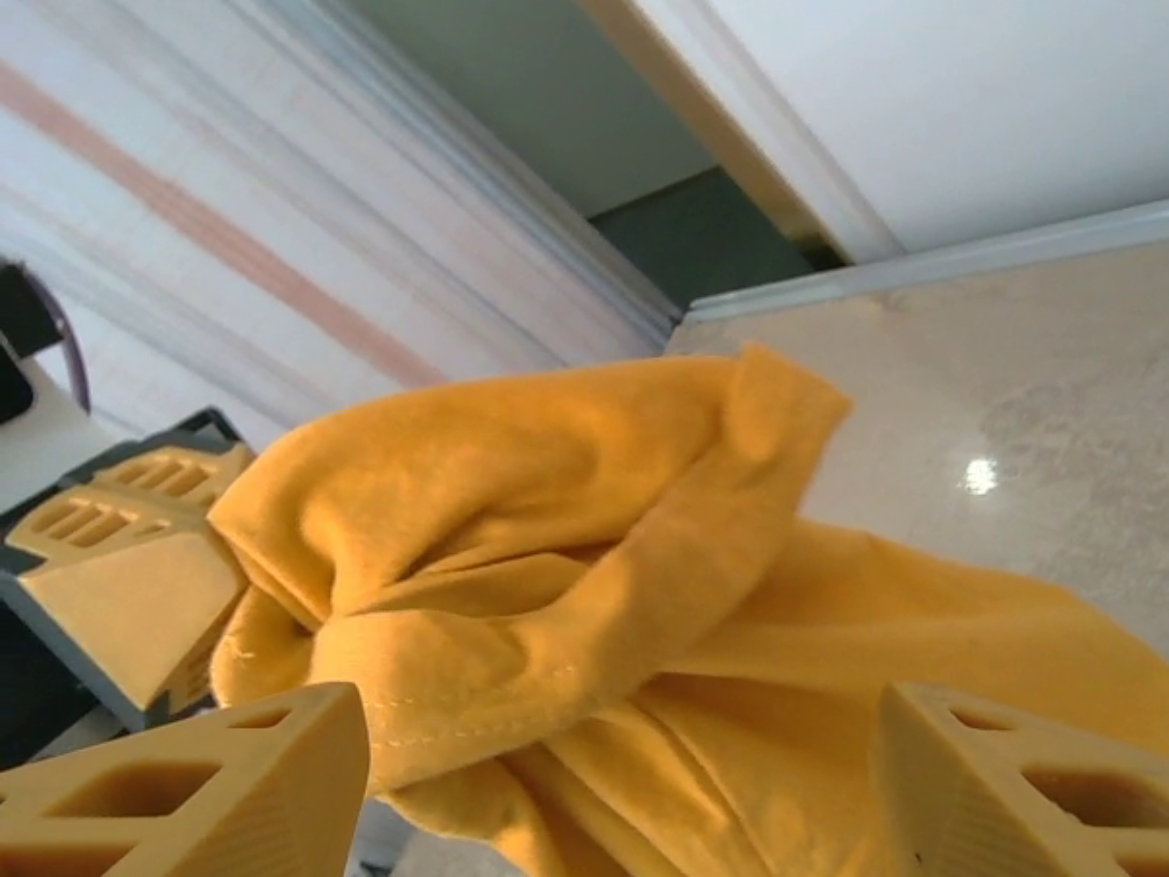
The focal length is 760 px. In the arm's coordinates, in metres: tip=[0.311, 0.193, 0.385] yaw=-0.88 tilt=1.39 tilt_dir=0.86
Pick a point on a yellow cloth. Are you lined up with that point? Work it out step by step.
Yellow cloth: at (621, 665)
Going straight down, the gripper lands: below the picture
Offset right in the picture ≈ -0.016 m
Offset up in the picture ≈ 0.023 m
Picture right, in the arm's axes = (cos(yaw), sin(yaw)) = (cos(-0.88), sin(-0.88)) = (0.637, -0.771)
Picture up, in the arm's axes = (-sin(yaw), cos(yaw)) = (0.771, 0.637)
Move = offset right · picture right + offset up · picture up = -0.016 · (0.637, -0.771) + 0.023 · (0.771, 0.637) = (0.008, 0.027) m
Goal = tip + move = (0.311, 0.193) + (0.008, 0.027) = (0.319, 0.220) m
Distance to move = √(0.008² + 0.027²) = 0.028 m
Lined up (within 0.02 m)? 0.028 ≥ 0.02, so no
